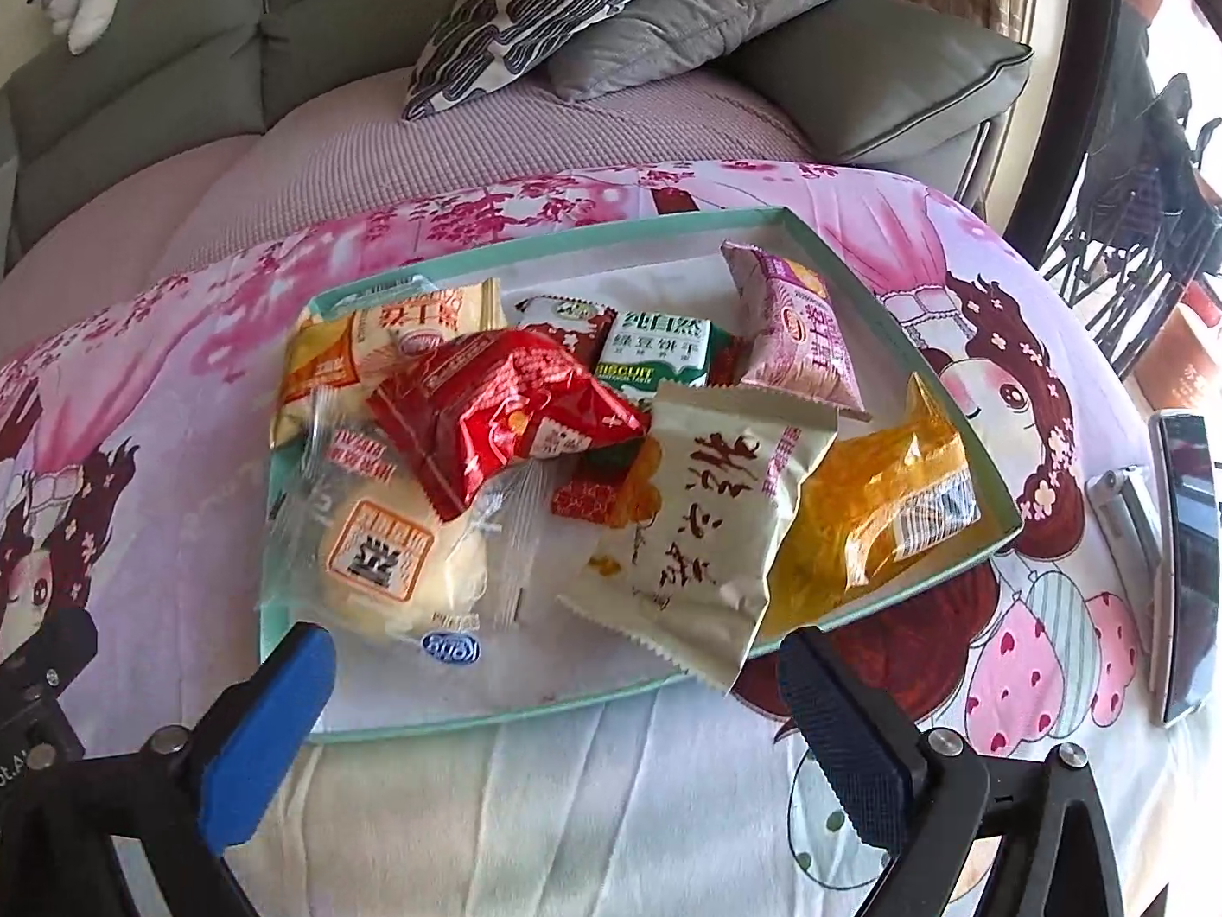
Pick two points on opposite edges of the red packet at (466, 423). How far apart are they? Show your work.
Real size ≈ 6.5 cm
Edges: (399, 454), (588, 370)
Size in the image = √((588 - 399)² + (454 - 370)²) = 207 px
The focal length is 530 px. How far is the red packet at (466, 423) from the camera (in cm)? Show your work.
Depth = focal length × real size / size in the image = 530 × 6.5 / 207 = 16.6 cm
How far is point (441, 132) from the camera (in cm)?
43.0
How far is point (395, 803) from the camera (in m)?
0.154
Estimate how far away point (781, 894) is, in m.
0.123
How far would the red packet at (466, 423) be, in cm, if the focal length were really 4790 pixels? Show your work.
Depth = focal length × real size / size in the image = 4790 × 6.5 / 207 = 150.4 cm
